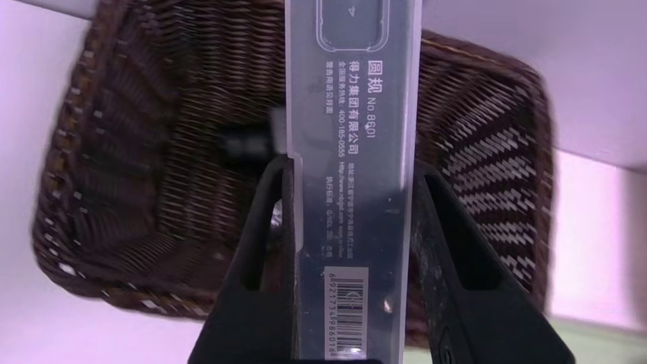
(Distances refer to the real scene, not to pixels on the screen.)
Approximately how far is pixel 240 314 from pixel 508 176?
0.253 meters

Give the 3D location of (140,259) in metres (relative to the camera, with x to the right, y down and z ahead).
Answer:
(-0.106, 0.045, 0.229)

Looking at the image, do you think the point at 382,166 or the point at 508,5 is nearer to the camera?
the point at 382,166

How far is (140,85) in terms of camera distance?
0.265 m

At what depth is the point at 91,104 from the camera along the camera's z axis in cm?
21.8

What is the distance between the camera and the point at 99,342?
0.908 feet

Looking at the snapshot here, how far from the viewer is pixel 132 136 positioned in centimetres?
26.5

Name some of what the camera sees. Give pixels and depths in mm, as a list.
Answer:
- slim grey case (350, 160): 137 mm

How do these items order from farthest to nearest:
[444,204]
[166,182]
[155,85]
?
[166,182]
[155,85]
[444,204]

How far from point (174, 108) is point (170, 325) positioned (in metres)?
0.165

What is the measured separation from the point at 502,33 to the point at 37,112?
34.7 centimetres

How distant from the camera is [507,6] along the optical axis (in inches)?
9.46

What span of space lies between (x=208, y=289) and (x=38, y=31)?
0.896 feet

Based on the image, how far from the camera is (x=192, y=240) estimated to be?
0.971ft

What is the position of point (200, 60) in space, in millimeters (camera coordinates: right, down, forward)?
(-96, -94, 307)

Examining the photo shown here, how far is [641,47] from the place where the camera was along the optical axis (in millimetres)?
252

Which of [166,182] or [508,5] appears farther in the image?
[166,182]

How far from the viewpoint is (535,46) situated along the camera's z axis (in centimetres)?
26.8
